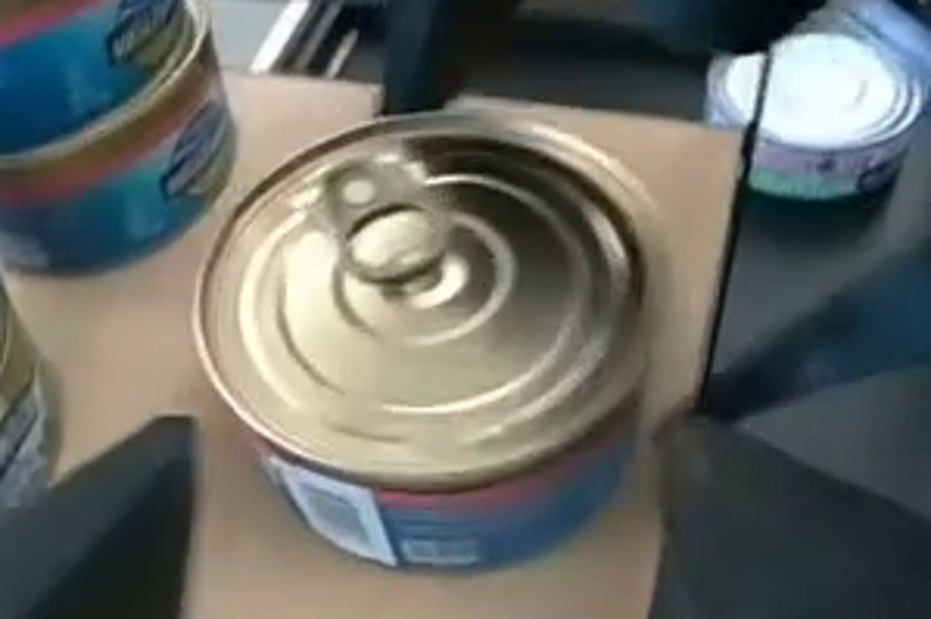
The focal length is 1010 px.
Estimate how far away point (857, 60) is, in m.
0.429
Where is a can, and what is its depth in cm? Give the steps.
Location: (428, 287)
Edges: (197, 326), (647, 351)
Apparent size = √((647 − 197)² + (351 − 326)²) = 451 px
Real size ≈ 7.8 cm
Distance from the camera = focal length × real size / apparent size = 1010 × 7.8 / 451 = 17.5 cm
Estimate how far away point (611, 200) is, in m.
0.185
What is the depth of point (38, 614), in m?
0.064
